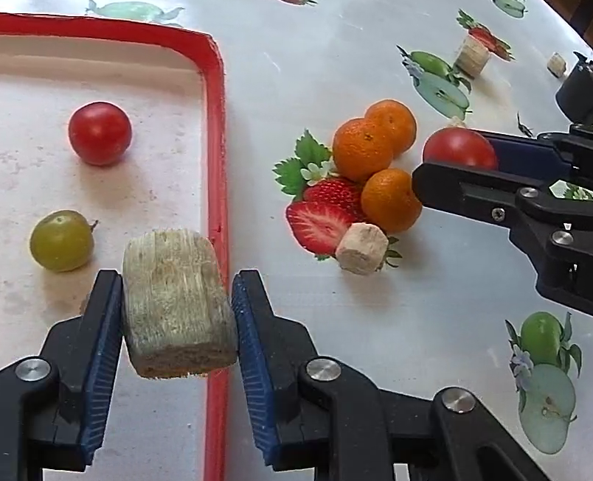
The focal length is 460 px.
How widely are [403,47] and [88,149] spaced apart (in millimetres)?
304

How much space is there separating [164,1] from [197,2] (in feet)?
0.090

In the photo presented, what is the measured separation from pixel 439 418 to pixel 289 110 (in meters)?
0.239

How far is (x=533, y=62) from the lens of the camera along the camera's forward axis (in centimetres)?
48.8

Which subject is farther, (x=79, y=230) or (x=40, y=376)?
(x=79, y=230)

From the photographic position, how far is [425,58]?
38.6 cm

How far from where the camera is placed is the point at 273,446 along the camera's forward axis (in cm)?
7.4

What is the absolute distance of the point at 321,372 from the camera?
0.086 m

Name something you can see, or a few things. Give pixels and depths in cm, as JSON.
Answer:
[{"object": "red-rimmed tray", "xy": [216, 155], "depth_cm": 21.7}, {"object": "pale cut block", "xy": [178, 306], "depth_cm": 10.5}, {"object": "green fruit", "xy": [61, 241], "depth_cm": 16.6}]

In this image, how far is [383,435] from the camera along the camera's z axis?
7.1cm

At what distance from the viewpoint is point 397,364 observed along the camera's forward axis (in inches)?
8.54

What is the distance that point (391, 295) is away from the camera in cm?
23.7

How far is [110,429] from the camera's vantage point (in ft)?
0.513

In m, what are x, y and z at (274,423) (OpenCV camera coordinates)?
(-0.002, 0.033, 0.078)

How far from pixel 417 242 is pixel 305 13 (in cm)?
22.5

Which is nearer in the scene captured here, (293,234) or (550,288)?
(550,288)

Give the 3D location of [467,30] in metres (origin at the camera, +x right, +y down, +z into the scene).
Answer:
(0.214, -0.228, 0.465)

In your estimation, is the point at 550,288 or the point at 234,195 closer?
the point at 550,288
